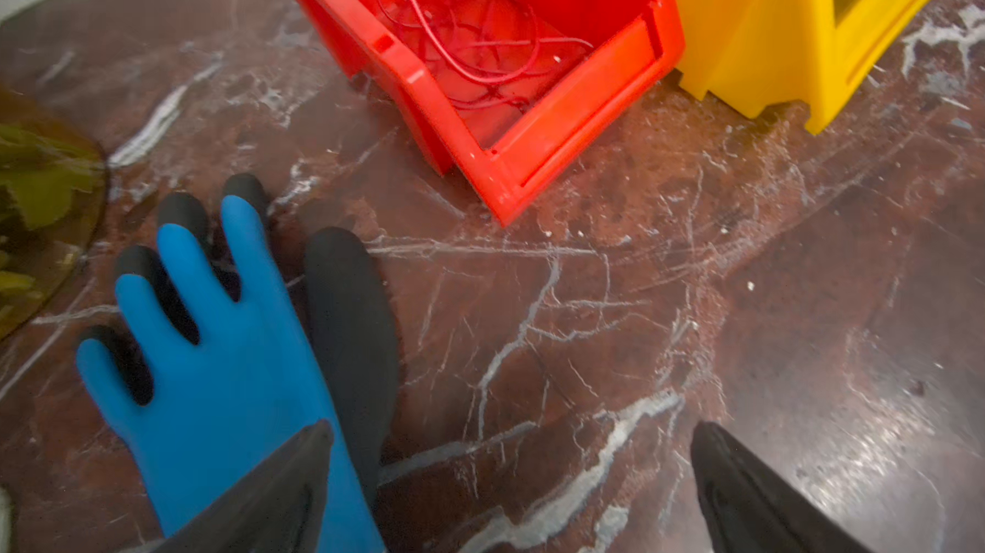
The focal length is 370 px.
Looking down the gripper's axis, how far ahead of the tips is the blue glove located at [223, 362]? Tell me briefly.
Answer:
1.9 inches from the fingertips.
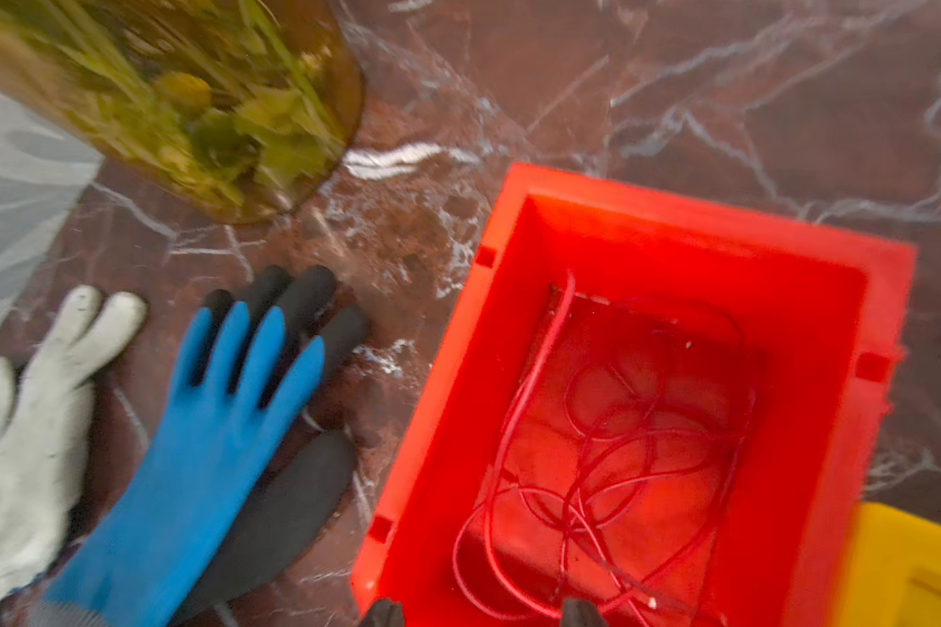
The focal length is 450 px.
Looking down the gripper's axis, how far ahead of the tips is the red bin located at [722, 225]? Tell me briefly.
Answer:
3.1 inches from the fingertips.
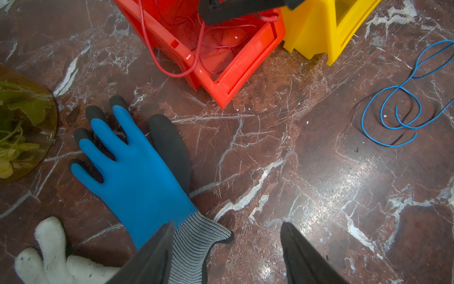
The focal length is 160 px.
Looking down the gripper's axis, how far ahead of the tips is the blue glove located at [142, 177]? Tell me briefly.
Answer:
3.1 inches from the fingertips.
